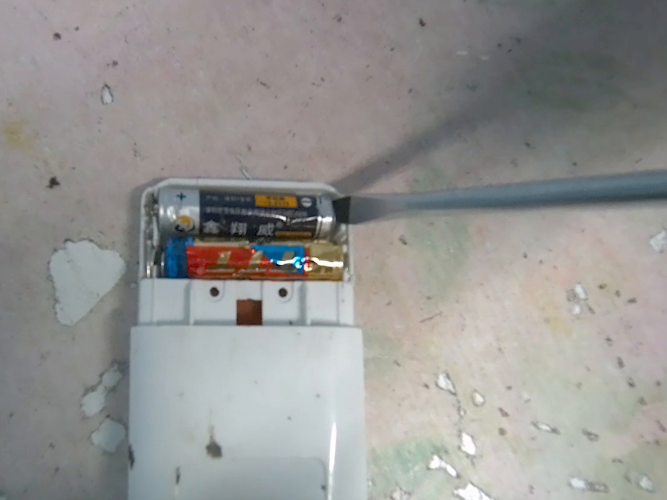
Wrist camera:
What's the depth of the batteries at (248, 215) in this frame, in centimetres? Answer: 9.6 centimetres
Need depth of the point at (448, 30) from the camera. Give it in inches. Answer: 5.5 inches
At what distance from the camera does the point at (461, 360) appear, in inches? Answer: 4.6 inches
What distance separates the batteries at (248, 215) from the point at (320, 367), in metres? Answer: 0.037 metres
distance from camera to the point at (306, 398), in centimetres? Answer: 8.6 centimetres
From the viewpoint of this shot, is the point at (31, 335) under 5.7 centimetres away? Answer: No
